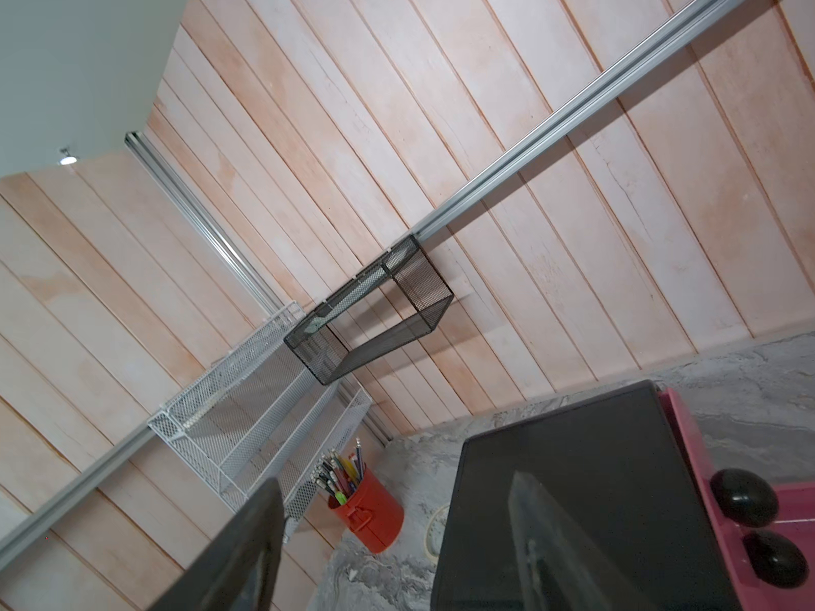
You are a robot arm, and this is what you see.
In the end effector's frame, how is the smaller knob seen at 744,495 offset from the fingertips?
0.211 meters to the right, 0.105 meters down and 0.077 meters forward
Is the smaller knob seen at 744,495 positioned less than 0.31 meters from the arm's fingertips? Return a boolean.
true
